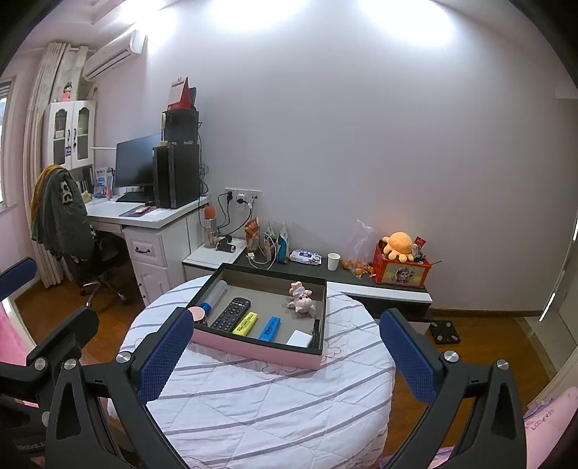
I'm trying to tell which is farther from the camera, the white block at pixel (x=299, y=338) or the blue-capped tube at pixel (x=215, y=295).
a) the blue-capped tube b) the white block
a
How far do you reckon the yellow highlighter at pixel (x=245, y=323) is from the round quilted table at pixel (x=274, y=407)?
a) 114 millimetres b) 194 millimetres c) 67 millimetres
b
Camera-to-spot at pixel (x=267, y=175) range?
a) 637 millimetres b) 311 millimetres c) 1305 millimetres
c
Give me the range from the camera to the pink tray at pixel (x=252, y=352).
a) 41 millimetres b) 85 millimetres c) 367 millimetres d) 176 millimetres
c
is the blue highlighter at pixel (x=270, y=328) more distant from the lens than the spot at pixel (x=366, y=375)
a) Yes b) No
a
